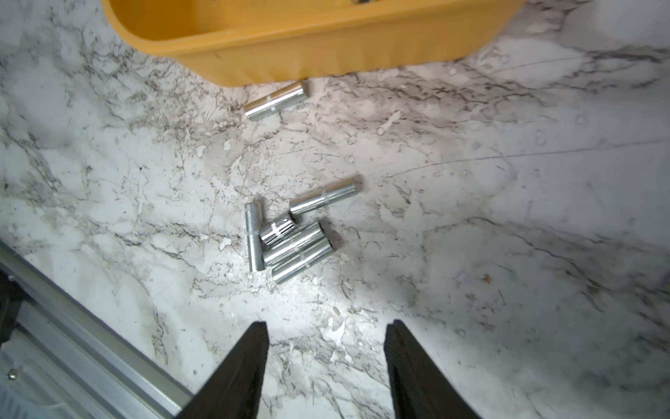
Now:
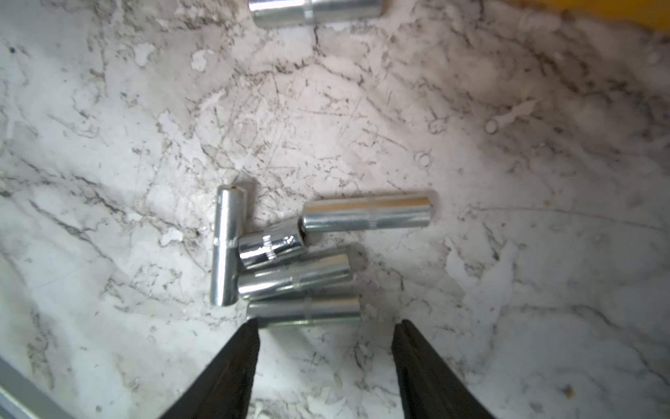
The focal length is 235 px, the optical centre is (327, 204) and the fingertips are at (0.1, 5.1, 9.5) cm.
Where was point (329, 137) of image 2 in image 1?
[297, 163]
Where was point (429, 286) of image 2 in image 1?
[374, 231]
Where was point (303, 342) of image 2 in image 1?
[309, 290]
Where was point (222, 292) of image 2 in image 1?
[256, 264]
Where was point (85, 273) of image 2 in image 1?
[181, 279]
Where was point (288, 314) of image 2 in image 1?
[296, 269]
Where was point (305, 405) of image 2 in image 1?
[320, 335]
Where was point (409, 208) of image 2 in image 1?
[344, 187]
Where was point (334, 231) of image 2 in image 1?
[309, 211]
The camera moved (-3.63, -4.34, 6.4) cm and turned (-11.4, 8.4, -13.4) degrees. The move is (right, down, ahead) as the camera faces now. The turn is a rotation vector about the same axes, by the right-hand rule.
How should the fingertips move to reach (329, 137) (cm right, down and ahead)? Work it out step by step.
Same point in image 1: (297, 163)
Lens distortion: small
Without the rotation = (297, 163) rotated by (11.4, -8.4, 13.4) degrees = (275, 100)
Shift in x = 275 - 329 = -54 px
Pixels from centre = 275 - 327 = -52 px
Depth = (focal length · move right - pixels from centre · move ahead) / shift = (235 · (-3.63) - (-52) · 6.4) / (-54) = (-853.05 - (-332.8)) / (-54) = -520.25 / (-54) = 9.6 cm
Right of the camera ≈ 0.1 cm
Down from the camera ≈ -2.5 cm
Offset = (right, down, depth) - fingertips = (0.1, -2.5, 9.6) - (0.1, 5.1, 9.5) = (0.0, -7.6, 0.1) cm
Between the fingers? no
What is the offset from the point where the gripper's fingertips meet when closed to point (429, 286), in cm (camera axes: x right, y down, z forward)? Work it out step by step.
Same point in image 1: (374, 231)
Lens distortion: small
Without the rotation = (374, 231) rotated by (11.4, -8.4, 13.4) degrees = (337, 190)
Shift in y = 190 - 286 = -96 px
Pixels from centre = 190 - 204 = -14 px
Depth = (focal length · move down - pixels from centre · move ahead) / shift = (235 · (-4.34) - (-14) · 6.4) / (-96) = (-1019.9 - (-89.6)) / (-96) = -930.3 / (-96) = 9.7 cm
Right of the camera ≈ 4.2 cm
Down from the camera ≈ 3.2 cm
Offset = (right, down, depth) - fingertips = (4.2, 3.2, 9.7) - (0.1, 5.1, 9.5) = (4.1, -1.9, 0.2) cm
Between the fingers? maybe
